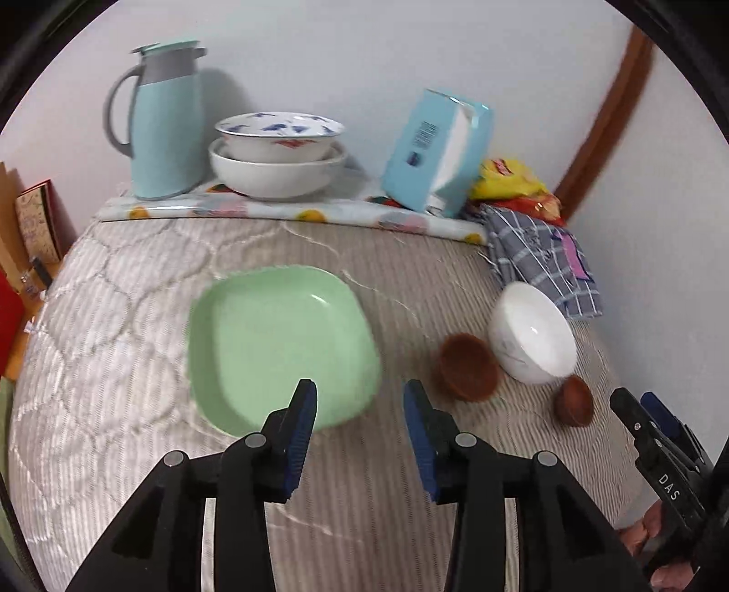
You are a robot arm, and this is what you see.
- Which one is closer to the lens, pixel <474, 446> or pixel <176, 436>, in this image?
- Pixel <474, 446>.
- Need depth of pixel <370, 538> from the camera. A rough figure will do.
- 6 inches.
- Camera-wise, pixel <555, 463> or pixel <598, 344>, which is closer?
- Pixel <555, 463>.
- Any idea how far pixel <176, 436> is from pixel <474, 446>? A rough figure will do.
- 8 inches.
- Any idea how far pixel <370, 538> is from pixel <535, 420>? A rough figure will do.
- 9 inches.
